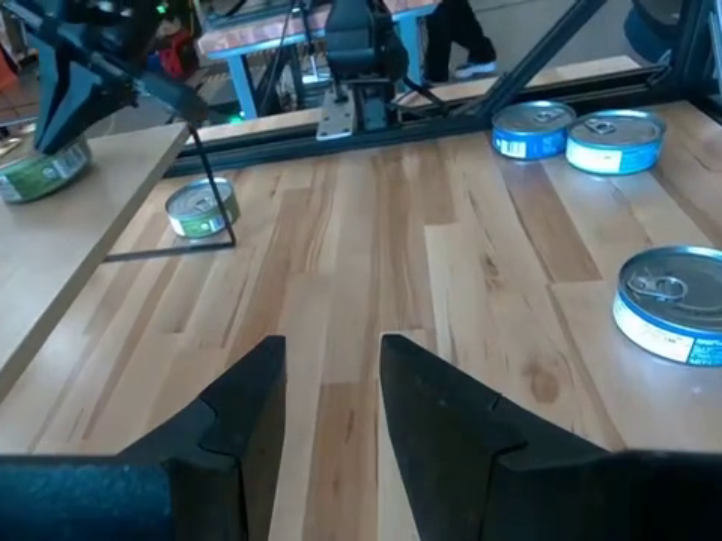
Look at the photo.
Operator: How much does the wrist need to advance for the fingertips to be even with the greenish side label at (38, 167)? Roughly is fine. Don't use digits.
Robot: Eleven inches.
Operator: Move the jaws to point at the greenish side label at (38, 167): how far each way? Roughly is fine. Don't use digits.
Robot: Left eight inches, up zero inches.
